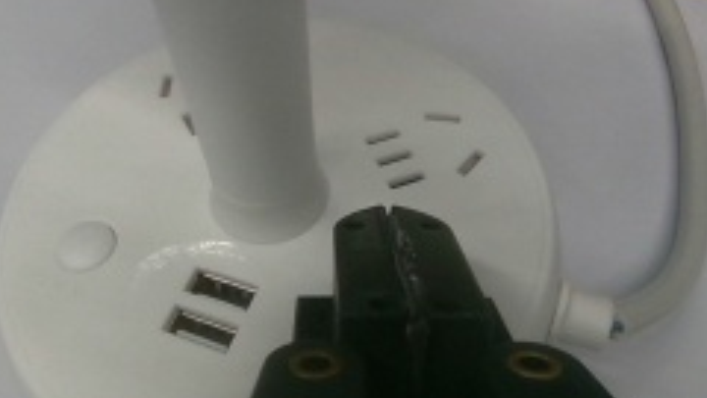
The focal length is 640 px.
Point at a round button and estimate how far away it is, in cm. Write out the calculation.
Location: (83, 243)
Edges: (60, 246), (116, 246)
Apparent size = 116 - 60 = 56 px
Real size ≈ 1.2 cm
Distance = focal length · real size / apparent size = 640 · 1.2 / 56 = 13.7 cm
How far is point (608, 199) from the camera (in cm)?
16.5
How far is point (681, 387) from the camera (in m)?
0.137
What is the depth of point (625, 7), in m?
0.206
